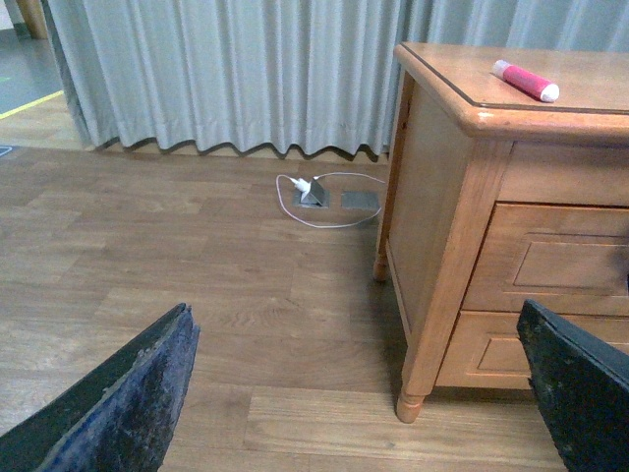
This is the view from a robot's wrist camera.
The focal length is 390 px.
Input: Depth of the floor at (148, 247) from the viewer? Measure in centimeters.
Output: 103.7 cm
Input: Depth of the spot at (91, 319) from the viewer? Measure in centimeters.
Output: 83.2 cm
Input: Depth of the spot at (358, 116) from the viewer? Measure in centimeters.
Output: 145.2 cm
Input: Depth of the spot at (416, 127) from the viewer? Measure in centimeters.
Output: 60.3 cm
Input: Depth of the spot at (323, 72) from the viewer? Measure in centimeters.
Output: 135.6 cm
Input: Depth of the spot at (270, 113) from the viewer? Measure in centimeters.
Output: 145.6 cm
